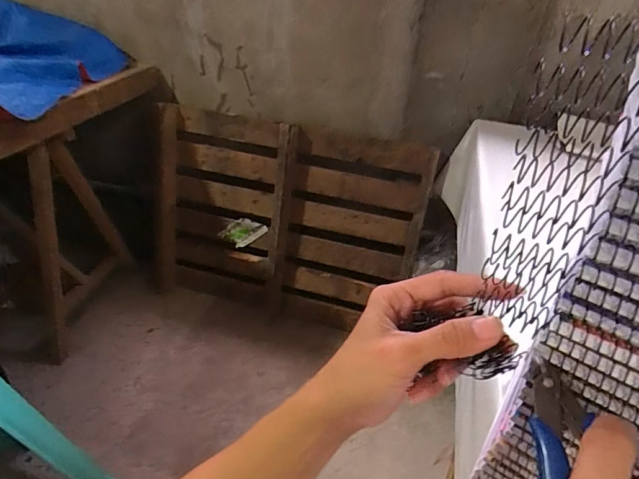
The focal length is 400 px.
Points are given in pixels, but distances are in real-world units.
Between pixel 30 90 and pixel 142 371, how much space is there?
882 millimetres

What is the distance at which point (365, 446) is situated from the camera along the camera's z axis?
3.795ft

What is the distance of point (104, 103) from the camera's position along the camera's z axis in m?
1.161

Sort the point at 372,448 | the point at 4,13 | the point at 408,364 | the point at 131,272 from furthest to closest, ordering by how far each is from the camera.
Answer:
the point at 131,272, the point at 4,13, the point at 372,448, the point at 408,364

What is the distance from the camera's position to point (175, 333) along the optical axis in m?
1.470

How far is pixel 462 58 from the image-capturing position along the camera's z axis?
1137 millimetres

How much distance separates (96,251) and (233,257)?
551 millimetres

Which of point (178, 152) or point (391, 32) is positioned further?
point (178, 152)

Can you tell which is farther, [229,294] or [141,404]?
[229,294]

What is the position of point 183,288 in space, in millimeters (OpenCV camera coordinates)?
(-544, 200, 1621)

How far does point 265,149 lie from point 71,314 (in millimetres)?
893

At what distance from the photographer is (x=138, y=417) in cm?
120.2

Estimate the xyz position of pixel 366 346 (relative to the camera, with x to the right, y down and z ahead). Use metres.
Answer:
(0.028, 0.062, 0.230)

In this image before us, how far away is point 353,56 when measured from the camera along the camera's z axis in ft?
4.163

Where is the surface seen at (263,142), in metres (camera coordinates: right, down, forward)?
(-0.183, -0.319, 1.361)

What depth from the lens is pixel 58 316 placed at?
1411mm

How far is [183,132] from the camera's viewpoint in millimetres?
1417

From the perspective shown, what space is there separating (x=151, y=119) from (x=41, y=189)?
40.0cm

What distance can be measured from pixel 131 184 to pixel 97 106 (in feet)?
1.647

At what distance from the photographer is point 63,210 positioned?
1.517 metres

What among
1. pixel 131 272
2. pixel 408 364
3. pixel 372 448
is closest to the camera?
pixel 408 364

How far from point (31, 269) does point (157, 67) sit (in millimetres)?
867

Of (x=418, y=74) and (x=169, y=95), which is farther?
(x=169, y=95)
